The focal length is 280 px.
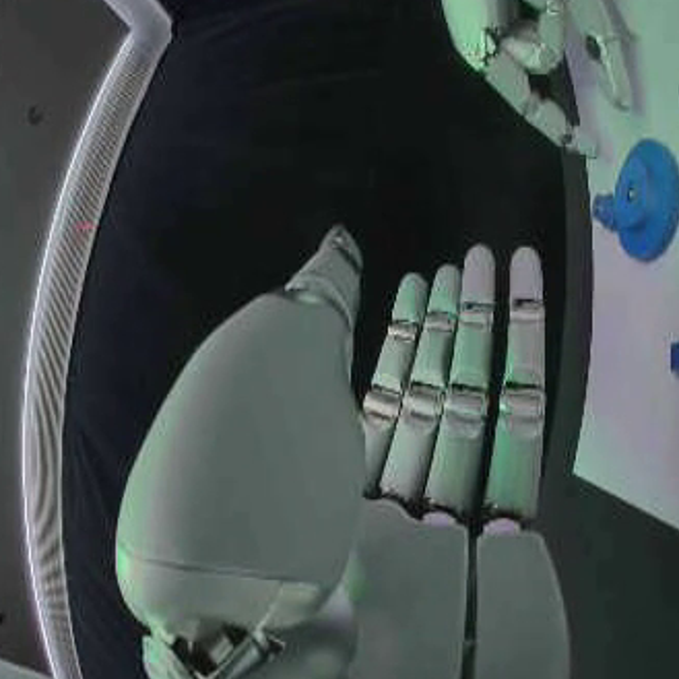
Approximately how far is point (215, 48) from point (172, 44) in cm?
55.7

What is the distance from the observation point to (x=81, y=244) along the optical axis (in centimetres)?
94.9

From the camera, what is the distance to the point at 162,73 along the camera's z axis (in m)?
1.030

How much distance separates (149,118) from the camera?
980mm

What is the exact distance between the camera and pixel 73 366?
0.945 metres

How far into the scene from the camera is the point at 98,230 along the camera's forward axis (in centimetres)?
99.4

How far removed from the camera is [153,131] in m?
0.936

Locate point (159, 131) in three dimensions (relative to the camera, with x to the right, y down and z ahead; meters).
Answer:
(-0.750, -0.708, 0.914)

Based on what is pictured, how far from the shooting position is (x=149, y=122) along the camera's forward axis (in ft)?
3.185

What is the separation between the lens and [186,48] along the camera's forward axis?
3.208 ft

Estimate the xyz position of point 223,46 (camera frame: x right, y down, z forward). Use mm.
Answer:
(-462, -969, 856)

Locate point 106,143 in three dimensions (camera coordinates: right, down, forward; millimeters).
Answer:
(-1198, -816, 1008)

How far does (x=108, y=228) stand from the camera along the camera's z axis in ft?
3.130
